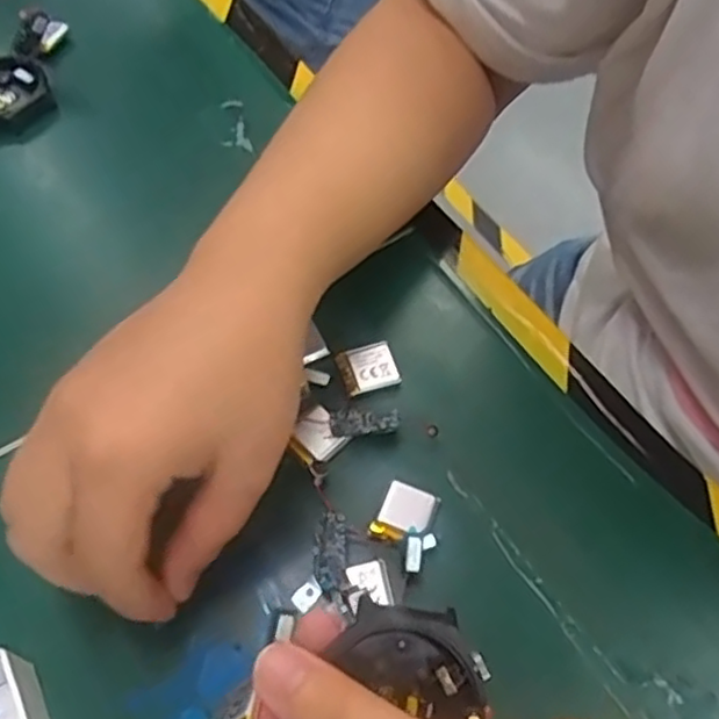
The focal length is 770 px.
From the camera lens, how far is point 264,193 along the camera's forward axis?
0.30 m

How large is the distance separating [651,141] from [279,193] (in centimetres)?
14.5

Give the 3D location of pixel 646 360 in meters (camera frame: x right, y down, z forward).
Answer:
(0.149, 0.001, 0.396)

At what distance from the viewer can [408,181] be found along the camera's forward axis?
1.073 ft

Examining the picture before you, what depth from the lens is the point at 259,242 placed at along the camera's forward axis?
0.911 ft

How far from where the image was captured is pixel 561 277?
0.51 metres

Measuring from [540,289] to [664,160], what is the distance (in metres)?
0.21

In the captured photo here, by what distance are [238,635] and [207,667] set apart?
0.01 meters

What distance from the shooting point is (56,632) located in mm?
277

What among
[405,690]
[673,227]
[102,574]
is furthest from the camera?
[673,227]

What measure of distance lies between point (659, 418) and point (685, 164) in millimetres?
148

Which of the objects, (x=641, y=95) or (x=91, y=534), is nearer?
(x=91, y=534)

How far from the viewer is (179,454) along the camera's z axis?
0.772ft

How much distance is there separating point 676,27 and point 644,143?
1.84 inches

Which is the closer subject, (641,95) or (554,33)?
(641,95)

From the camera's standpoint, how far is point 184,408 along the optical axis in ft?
0.78

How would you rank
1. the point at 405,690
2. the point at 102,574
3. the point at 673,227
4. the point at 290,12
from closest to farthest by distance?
the point at 405,690 < the point at 102,574 < the point at 673,227 < the point at 290,12

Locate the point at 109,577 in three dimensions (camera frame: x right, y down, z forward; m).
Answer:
(-0.078, 0.069, 0.240)

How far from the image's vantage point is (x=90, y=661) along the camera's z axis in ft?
0.90

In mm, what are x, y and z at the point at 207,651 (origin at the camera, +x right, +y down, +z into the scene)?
(-55, 105, 274)

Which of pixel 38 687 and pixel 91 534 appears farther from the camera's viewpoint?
pixel 38 687

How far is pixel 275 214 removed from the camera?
0.946 ft

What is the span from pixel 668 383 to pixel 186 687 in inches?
10.40
